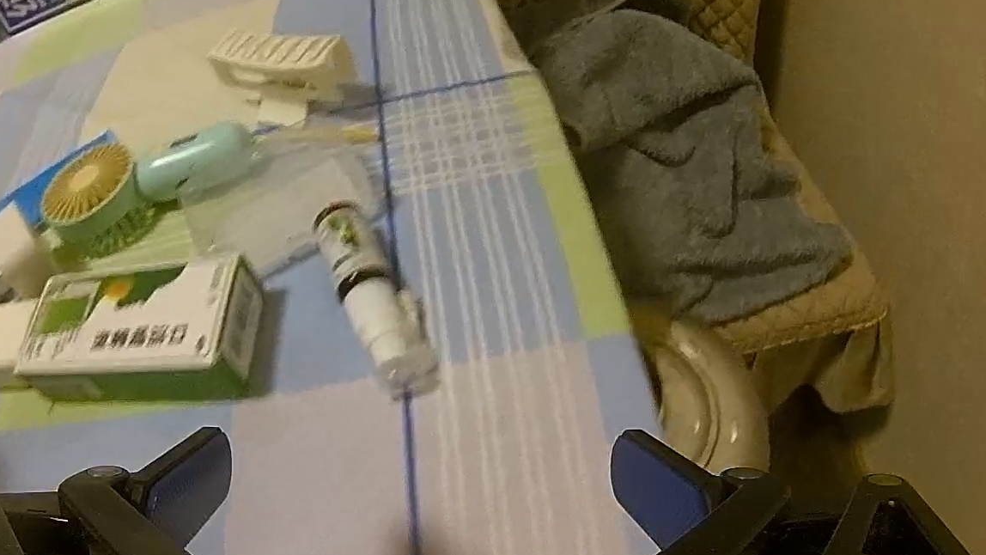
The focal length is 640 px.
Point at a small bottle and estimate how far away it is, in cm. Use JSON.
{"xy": [381, 314], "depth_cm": 25.5}
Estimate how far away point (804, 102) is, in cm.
78.0
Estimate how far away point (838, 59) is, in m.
0.667
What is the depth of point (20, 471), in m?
0.260
